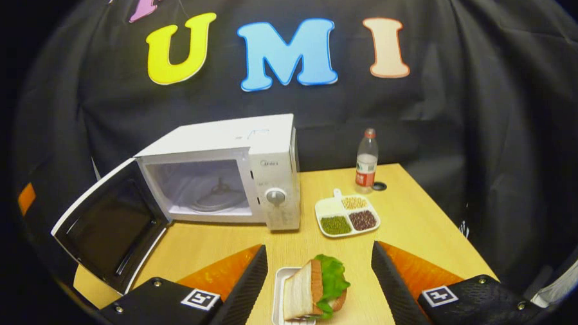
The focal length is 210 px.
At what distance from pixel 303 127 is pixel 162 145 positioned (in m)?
0.48

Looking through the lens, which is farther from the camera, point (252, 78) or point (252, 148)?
point (252, 78)

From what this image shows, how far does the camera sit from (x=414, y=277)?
80 mm

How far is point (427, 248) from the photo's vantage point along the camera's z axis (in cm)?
34.7

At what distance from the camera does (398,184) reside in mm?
608

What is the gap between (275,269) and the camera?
38.2cm

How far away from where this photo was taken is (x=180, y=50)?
54.7 centimetres

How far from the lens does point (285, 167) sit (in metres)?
0.40

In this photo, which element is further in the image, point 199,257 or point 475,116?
point 475,116

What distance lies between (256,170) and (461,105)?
2.750 feet

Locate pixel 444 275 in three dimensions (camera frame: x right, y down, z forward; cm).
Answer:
(8.2, 7.2, 7.1)

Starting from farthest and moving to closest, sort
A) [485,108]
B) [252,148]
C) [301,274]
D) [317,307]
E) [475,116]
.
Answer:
[475,116] → [485,108] → [252,148] → [301,274] → [317,307]

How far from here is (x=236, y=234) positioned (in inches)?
19.60

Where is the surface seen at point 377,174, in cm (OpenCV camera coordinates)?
(31.3, 5.1, 68.6)

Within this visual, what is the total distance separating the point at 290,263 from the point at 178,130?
0.58 m

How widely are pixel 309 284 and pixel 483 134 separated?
822 mm

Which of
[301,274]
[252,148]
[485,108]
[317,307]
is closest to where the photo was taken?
[317,307]

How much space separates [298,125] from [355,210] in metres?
0.40

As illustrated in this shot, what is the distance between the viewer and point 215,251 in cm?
44.3

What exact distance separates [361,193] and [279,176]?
319 millimetres

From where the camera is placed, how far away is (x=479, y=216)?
536 millimetres

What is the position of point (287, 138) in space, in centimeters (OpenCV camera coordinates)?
(-0.3, -6.0, 44.7)

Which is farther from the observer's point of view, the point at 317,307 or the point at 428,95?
the point at 428,95
